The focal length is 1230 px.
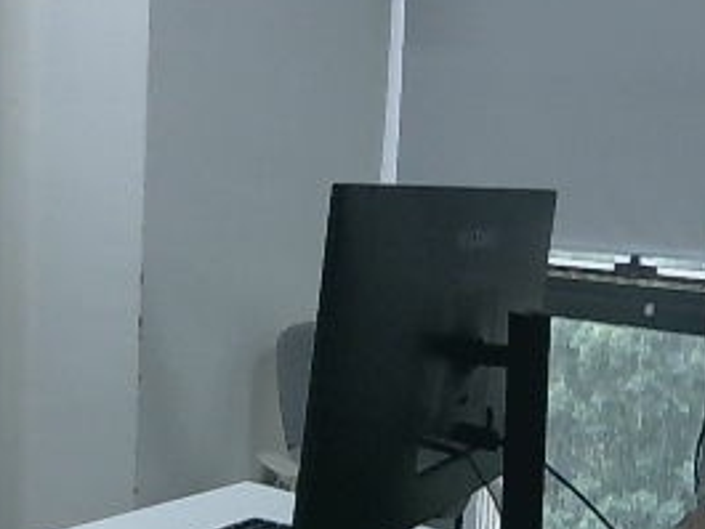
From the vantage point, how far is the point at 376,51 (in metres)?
2.811

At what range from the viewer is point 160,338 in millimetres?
2374

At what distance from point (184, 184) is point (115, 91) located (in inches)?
8.32

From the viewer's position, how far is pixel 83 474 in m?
2.420

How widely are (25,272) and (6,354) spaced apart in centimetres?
17.6

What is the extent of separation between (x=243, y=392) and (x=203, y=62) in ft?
2.206

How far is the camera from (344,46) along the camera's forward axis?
2.726m

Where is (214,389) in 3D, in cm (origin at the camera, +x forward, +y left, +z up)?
(249.3, 27.6, -25.1)

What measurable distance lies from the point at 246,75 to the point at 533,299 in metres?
1.285

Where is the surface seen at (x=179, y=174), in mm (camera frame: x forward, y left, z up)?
(2375, 325, 170)

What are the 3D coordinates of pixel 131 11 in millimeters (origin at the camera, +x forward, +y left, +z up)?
(2299, 398, 458)

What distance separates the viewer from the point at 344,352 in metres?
0.975

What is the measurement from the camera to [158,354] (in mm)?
2371

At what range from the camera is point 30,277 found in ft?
8.097

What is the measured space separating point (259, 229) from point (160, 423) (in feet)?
1.472

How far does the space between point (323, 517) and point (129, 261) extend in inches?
55.84

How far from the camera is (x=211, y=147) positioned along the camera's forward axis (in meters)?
2.432

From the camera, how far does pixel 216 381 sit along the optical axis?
249.9cm
